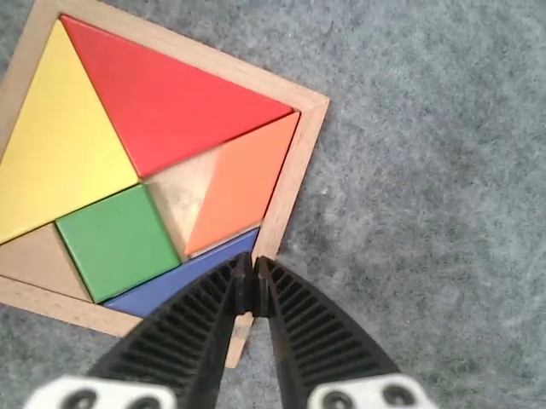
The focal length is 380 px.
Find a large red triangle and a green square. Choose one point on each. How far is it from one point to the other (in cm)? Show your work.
Large red triangle: pixel (171, 111), depth ≈ 15.3 cm
Green square: pixel (116, 238), depth ≈ 15.0 cm
Gap in the image plane ≈ 5.4 cm
Depth gap = 15.3 - 15.0 = 0.3 cm
Distance = √(gap in the image plane² + depth gap²) = √(5.4² + 0.3²) = 5.4 cm
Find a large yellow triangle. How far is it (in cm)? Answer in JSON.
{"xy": [65, 161], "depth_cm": 14.7}
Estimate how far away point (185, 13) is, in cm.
16.3
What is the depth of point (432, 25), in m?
0.182
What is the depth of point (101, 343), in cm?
15.9
